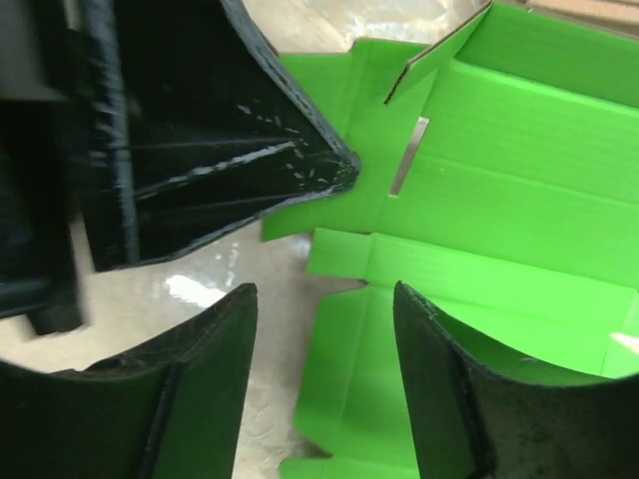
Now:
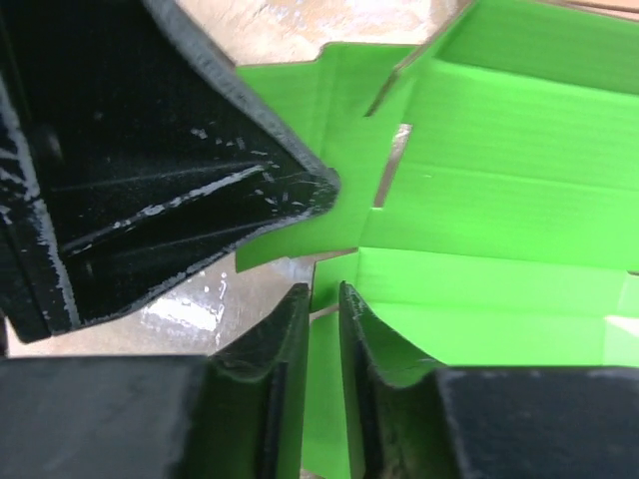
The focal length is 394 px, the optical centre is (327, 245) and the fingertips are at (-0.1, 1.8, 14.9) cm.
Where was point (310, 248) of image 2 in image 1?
[328, 227]
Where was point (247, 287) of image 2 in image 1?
[256, 258]
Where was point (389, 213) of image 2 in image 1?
[404, 201]
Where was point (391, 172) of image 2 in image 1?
[408, 161]
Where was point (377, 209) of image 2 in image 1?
[393, 196]
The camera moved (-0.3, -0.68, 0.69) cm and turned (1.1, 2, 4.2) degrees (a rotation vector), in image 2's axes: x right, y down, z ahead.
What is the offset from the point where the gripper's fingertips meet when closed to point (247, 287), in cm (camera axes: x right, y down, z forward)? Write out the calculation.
In image 1: (256, 258)
Lens distortion: small
With the camera's turn undone = (256, 258) rotated by (-1.1, -2, -4.2) degrees = (243, 271)
Parallax in y = 271 - 287 = -16 px
Pixels from centre = 271 - 245 = 26 px
Depth = (focal length * move down - pixels from centre * move ahead) / parallax = (394 * (-0.68) - 26 * 0.69) / (-16) = (-267.92 - 17.94) / (-16) = -285.86 / (-16) = 17.9 cm
Right of the camera = (x - centre x) * depth / focal length = (247 - 327) * 17.9 / 394 = -3.6 cm
Down from the camera = (y - centre y) * depth / focal length = (287 - 245) * 17.9 / 394 = 1.9 cm
Offset = (right, down, depth) - fingertips = (-3.6, 1.9, 17.9) - (-0.1, 1.8, 14.9) = (-3.5, 0.1, 3.0) cm
Would the fingertips close on that exact spot? no
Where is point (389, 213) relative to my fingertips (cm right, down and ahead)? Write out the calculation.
In image 1: (404, 201)
Lens distortion: small
With the camera's turn undone = (404, 201) rotated by (-1.1, -2, -4.2) degrees = (387, 204)
Parallax in y = 204 - 213 = -9 px, too small to triangulate
Depth by eye ~ 14.7 cm
Right of the camera = (x - centre x) * depth / focal length = (389 - 327) * 14.7 / 394 = 2.3 cm
Down from the camera = (y - centre y) * depth / focal length = (213 - 245) * 14.7 / 394 = -1.2 cm
Offset = (right, down, depth) - fingertips = (2.3, -1.2, 14.7) - (-0.1, 1.8, 14.9) = (2.4, -3.0, -0.2) cm
Would the fingertips close on that exact spot? no
